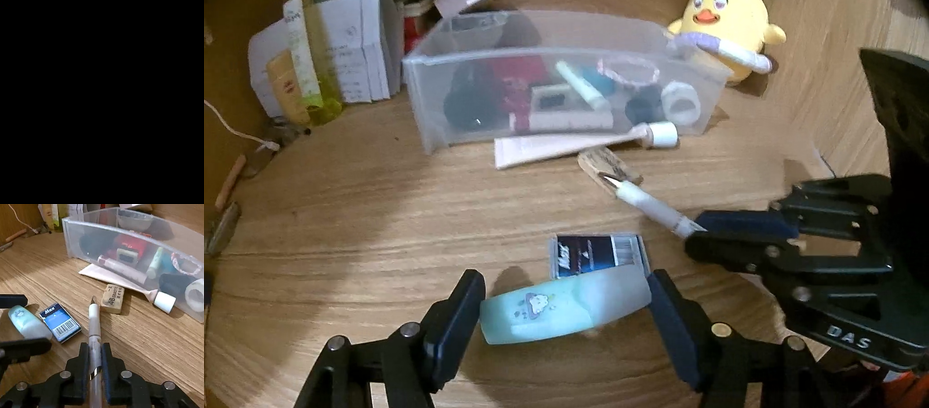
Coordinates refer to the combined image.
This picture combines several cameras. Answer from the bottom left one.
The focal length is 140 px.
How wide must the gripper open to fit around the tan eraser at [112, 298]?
2.5 centimetres
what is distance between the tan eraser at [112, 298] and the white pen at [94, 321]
4.3 centimetres
